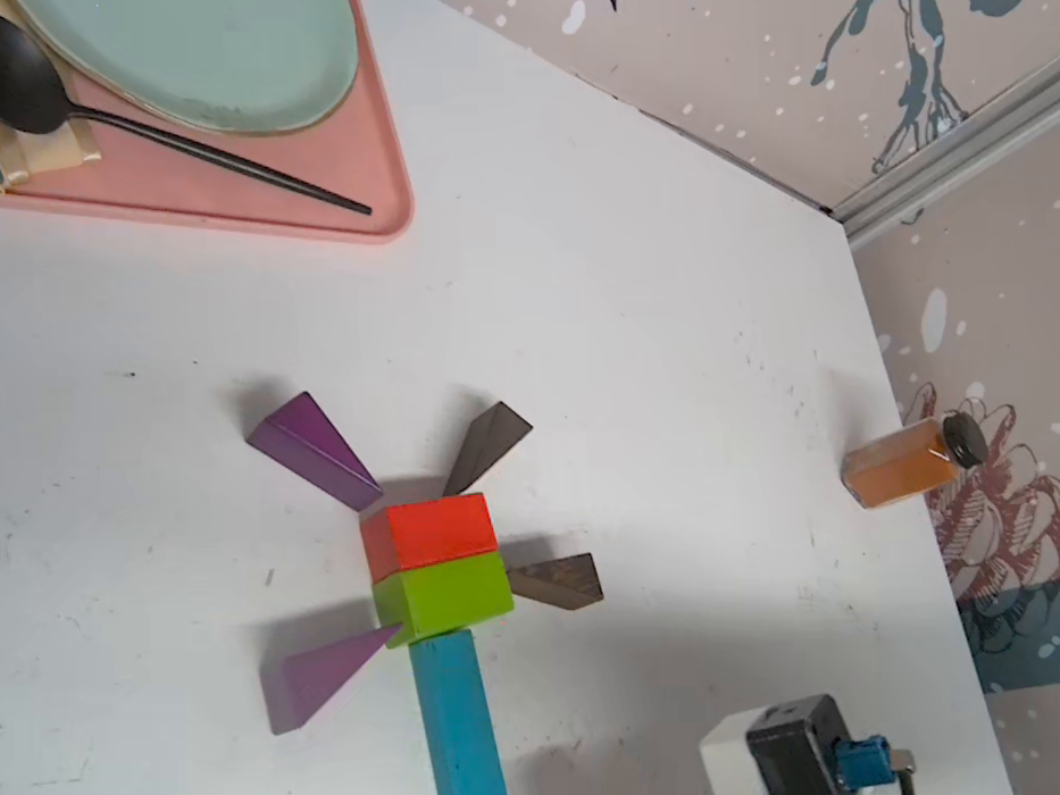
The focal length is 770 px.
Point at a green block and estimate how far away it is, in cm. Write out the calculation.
Position in the image: (442, 597)
Edge pixels: (378, 614), (508, 579)
Size in pixels = √((508 − 378)² + (614 − 579)²) = 135 px
True size ≈ 6.7 cm
Distance = focal length × true size / size in pixels = 770 × 6.7 / 135 = 38.2 cm
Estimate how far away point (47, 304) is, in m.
0.331
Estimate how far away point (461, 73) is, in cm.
56.1
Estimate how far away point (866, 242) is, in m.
0.922
